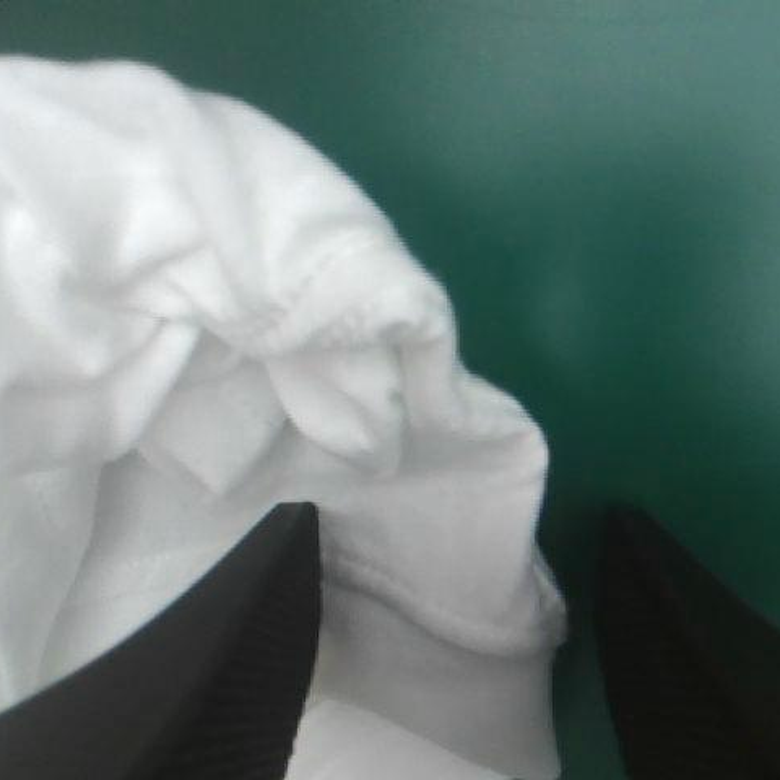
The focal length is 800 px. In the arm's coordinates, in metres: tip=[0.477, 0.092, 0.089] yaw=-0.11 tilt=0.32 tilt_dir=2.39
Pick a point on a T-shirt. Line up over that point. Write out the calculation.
T-shirt: pixel (421, 538)
Where the gripper would land: (458, 563)
Gap right in the picture ≈ -0.005 m
Gap up in the picture ≈ 0.005 m
Picture right, in the arm's axes = (cos(yaw), sin(yaw)) = (cos(-0.11), sin(-0.11)) = (0.994, -0.110)
Picture up, in the arm's axes = (-sin(yaw), cos(yaw)) = (0.110, 0.994)
Move = gap right × picture right + gap up × picture up = -0.005 × (0.994, -0.110) + 0.005 × (0.110, 0.994) = (-0.004, 0.006) m
New position = tip + move = (0.477, 0.092) + (-0.004, 0.006) = (0.473, 0.098) m
Distance to move = √((-0.004)² + 0.006²) = 0.007 m
Already lined up (within 0.02 m)? 0.007 < 0.02, so yes
